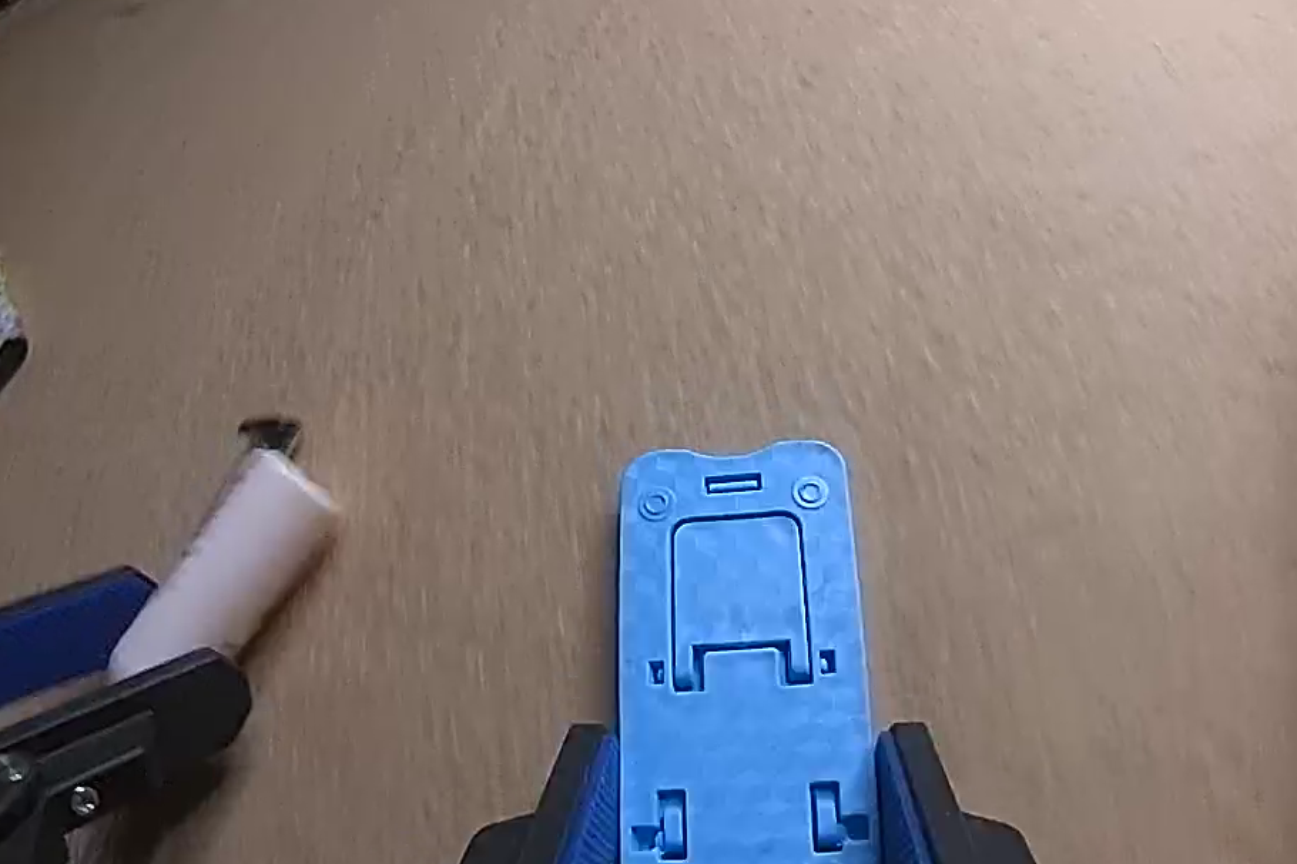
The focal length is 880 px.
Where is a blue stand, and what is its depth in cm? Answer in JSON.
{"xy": [741, 648], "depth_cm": 12.5}
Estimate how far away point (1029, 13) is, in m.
0.178
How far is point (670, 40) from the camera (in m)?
0.190
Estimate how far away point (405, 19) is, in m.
0.215
